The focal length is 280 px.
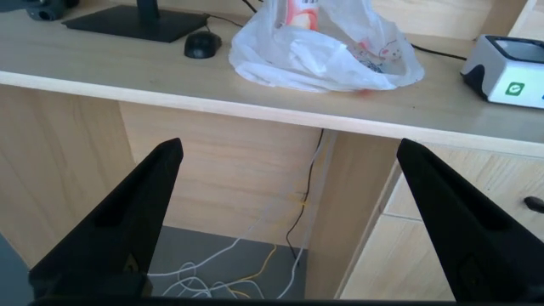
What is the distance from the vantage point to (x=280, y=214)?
3.499 ft

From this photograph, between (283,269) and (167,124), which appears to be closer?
(167,124)

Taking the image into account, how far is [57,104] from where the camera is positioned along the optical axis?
677 mm

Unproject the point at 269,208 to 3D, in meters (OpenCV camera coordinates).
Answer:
(0.003, 0.185, 1.059)

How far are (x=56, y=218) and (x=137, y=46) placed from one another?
1.889ft

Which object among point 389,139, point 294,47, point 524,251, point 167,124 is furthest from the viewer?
point 167,124

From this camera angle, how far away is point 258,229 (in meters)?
1.146

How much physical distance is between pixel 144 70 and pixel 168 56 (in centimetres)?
6.1

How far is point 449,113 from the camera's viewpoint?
13.82 inches

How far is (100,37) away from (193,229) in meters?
0.905

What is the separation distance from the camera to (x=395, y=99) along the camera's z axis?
370 millimetres

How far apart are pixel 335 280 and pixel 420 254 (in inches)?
8.83

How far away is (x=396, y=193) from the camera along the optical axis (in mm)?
375

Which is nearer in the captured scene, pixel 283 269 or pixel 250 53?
pixel 250 53

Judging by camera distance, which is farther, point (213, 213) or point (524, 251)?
point (213, 213)

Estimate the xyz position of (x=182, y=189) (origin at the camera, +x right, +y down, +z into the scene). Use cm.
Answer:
(-33.4, 11.7, 108.4)

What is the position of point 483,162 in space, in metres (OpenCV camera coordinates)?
(0.267, 0.003, 0.338)

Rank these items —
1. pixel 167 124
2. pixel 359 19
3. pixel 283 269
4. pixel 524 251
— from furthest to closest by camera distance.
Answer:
1. pixel 283 269
2. pixel 167 124
3. pixel 359 19
4. pixel 524 251

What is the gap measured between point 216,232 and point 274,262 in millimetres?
286

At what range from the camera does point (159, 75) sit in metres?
0.377

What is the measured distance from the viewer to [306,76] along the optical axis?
13.98 inches

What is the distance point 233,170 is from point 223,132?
15.6 cm

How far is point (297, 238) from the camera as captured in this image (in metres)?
1.122
